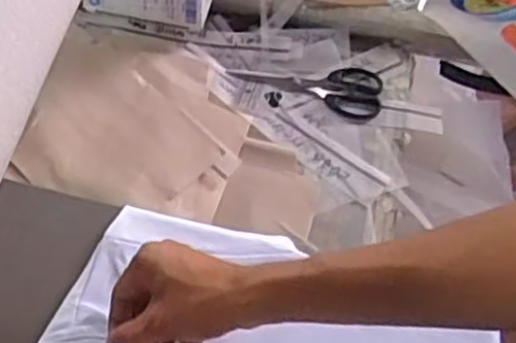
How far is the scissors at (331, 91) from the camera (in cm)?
85.2
